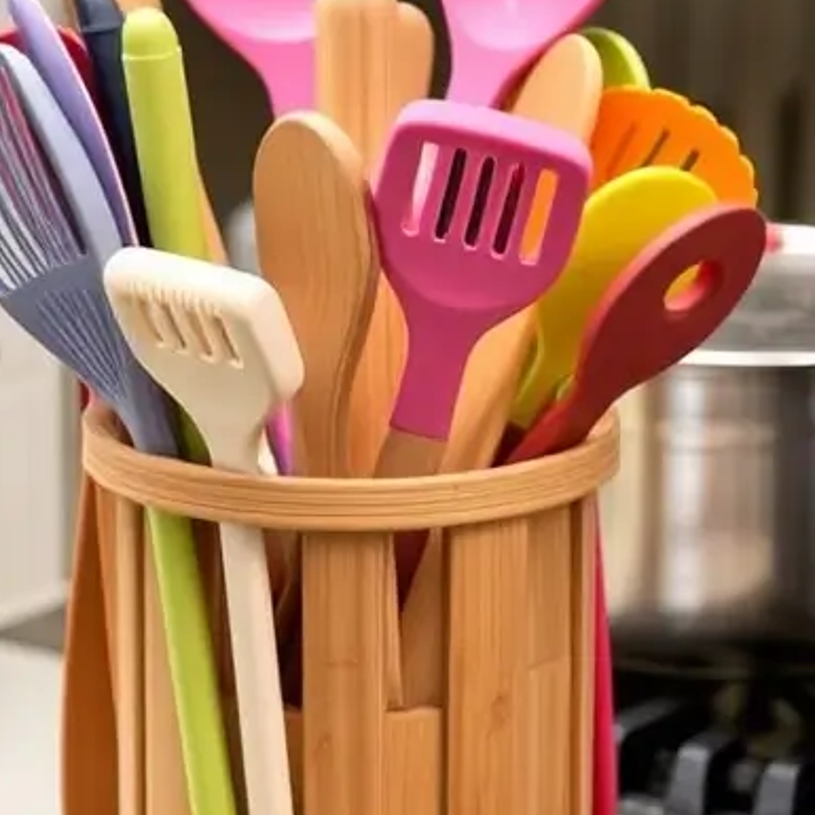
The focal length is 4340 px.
> Give an estimate of the distance between the green silicone utensil @ (168, 530) and the white silicone fork @ (231, 418).
Looks like 0.05 metres.
